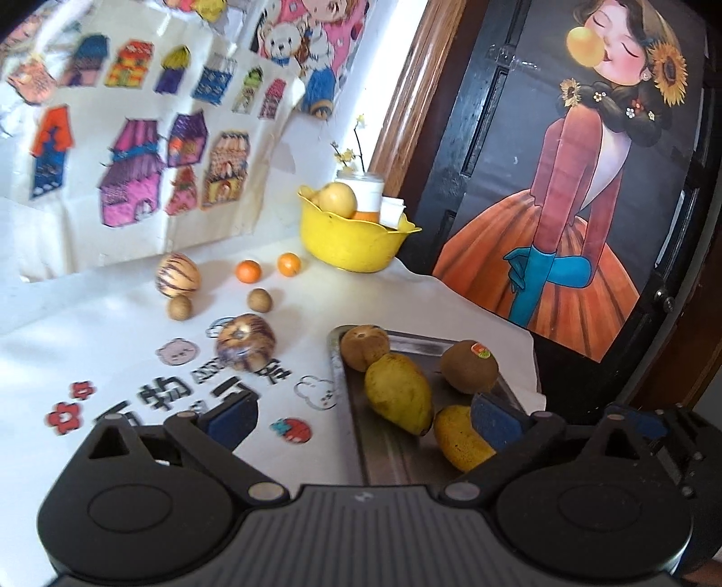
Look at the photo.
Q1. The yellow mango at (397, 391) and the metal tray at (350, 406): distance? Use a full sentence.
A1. The yellow mango at (397, 391) and the metal tray at (350, 406) are 41 mm apart.

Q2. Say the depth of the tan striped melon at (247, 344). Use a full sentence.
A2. From the look of it, the tan striped melon at (247, 344) is 255 mm from the camera.

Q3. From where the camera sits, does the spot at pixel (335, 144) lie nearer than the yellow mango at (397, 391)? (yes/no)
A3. No.

